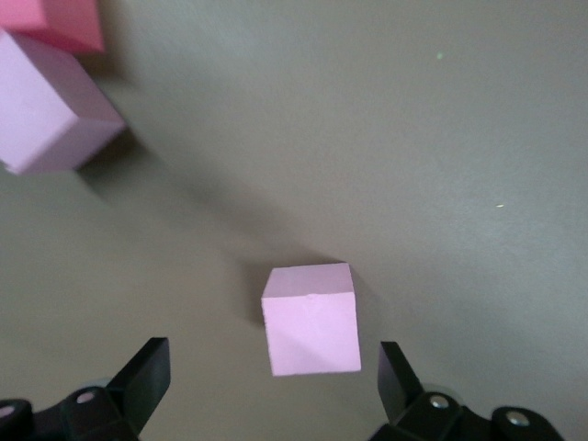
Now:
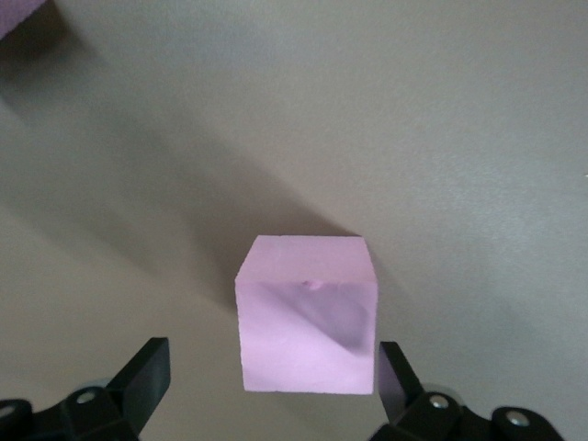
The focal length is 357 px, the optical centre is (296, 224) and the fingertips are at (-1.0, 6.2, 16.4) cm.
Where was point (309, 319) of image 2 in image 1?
[312, 321]
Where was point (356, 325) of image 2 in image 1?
[344, 322]
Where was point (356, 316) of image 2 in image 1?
[343, 315]
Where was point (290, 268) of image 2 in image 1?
[297, 289]
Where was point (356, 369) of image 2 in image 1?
[347, 354]
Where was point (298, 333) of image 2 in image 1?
[306, 332]
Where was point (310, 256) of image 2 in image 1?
[310, 280]
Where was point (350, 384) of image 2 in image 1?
[345, 365]
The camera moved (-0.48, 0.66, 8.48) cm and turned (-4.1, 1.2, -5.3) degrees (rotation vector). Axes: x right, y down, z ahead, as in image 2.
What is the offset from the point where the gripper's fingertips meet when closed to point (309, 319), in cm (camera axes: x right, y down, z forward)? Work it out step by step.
In image 1: (312, 321)
Lens distortion: small
With the camera's turn undone = (312, 321) rotated by (4.1, -1.2, 5.3) degrees = (297, 295)
Disparity in y = 295 - 319 = -24 px
Pixels from centre = 295 - 224 = 71 px
Depth = (focal length * move down - pixels from centre * move ahead) / disparity = (357 * 0.66 - 71 * 8.48) / (-24) = (235.62 - 602.08) / (-24) = -366.46 / (-24) = 15.3 cm
Right of the camera = (x - centre x) * depth / focal length = (309 - 296) * 15.3 / 357 = 0.6 cm
Down from the camera = (y - centre y) * depth / focal length = (319 - 224) * 15.3 / 357 = 4.1 cm
From the fingertips = (right, down, depth) - fingertips = (0.6, 4.1, 15.3) - (-1.0, 6.2, 16.4) = (1.6, -2.1, -1.1) cm
Would closing now pinch that exact spot? no
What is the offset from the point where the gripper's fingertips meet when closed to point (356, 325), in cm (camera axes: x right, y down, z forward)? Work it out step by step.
In image 1: (344, 322)
Lens distortion: small
With the camera's turn undone = (344, 322) rotated by (4.1, -1.2, 5.3) degrees = (328, 298)
Disparity in x = 328 - 356 = -28 px
Pixels from centre = 328 - 296 = 32 px
Depth = (focal length * move right - pixels from centre * move ahead) / disparity = (357 * (-0.48) - 32 * 8.48) / (-28) = (-171.36 - 271.36) / (-28) = -442.72 / (-28) = 15.8 cm
Right of the camera = (x - centre x) * depth / focal length = (356 - 296) * 15.8 / 357 = 2.7 cm
Down from the camera = (y - centre y) * depth / focal length = (325 - 224) * 15.8 / 357 = 4.5 cm
From the fingertips = (right, down, depth) - fingertips = (2.7, 4.5, 15.8) - (-1.0, 6.2, 16.4) = (3.7, -1.7, -0.6) cm
Would closing now pinch that exact spot? maybe
